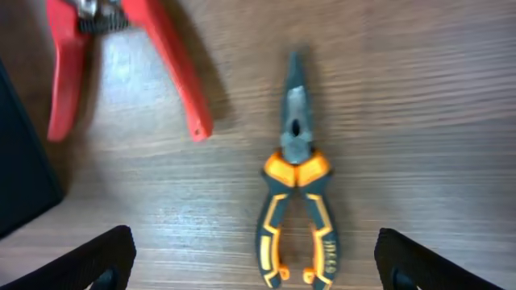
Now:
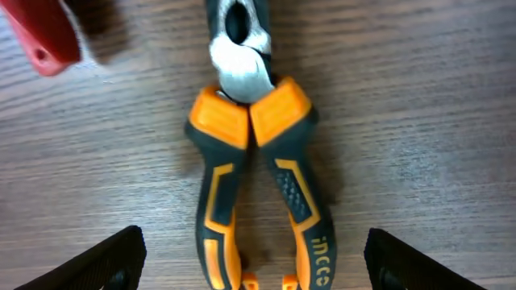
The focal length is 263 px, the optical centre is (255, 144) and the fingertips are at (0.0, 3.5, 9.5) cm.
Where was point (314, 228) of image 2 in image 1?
[327, 235]
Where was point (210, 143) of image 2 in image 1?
[273, 182]
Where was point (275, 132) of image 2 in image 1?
[309, 180]
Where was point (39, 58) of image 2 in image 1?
[196, 134]
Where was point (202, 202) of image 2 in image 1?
[263, 214]
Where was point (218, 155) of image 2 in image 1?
[277, 188]
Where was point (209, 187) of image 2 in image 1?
[269, 205]
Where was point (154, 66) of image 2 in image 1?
[246, 137]
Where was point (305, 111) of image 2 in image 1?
[326, 170]
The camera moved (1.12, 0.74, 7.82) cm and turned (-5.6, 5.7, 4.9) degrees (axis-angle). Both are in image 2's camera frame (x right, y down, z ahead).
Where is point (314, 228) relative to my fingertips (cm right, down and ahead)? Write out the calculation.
Same point in image 1: (327, 235)
Lens distortion: small
With the camera's turn undone = (327, 235) rotated by (5.6, -5.7, -4.9) degrees = (304, 200)
Parallax in y = 200 - 228 = -28 px
Pixels from centre = 200 - 144 = 56 px
Depth = (focal length * move down - pixels from centre * move ahead) / parallax = (263 * 0.74 - 56 * 7.82) / (-28) = (194.62 - 437.92) / (-28) = -243.3 / (-28) = 8.7 cm
Right of the camera = (x - centre x) * depth / focal length = (314 - 255) * 8.7 / 263 = 2.0 cm
Down from the camera = (y - centre y) * depth / focal length = (228 - 144) * 8.7 / 263 = 2.8 cm
Offset = (right, down, depth) - fingertips = (2.0, 2.8, 8.7) - (0.0, 3.5, 9.5) = (2.0, -0.7, -0.8) cm
Would closing now pinch that exact spot? yes
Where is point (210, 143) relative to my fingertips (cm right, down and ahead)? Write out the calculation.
Same point in image 1: (273, 182)
Lens distortion: small
With the camera's turn undone = (273, 182) rotated by (5.6, -5.7, -4.9) degrees = (249, 155)
Parallax in x = 249 - 210 = 39 px
Pixels from centre = 249 - 255 = -6 px
Depth = (focal length * move right - pixels from centre * move ahead) / parallax = (263 * 1.12 - (-6) * 7.82) / 39 = (294.56 - (-46.92)) / 39 = 341.48 / 39 = 8.8 cm
Right of the camera = (x - centre x) * depth / focal length = (210 - 255) * 8.8 / 263 = -1.5 cm
Down from the camera = (y - centre y) * depth / focal length = (143 - 144) * 8.8 / 263 = 0.0 cm
Offset = (right, down, depth) - fingertips = (-1.5, 0.0, 8.8) - (0.0, 3.5, 9.5) = (-1.5, -3.5, -0.7) cm
Would closing now pinch that exact spot? no
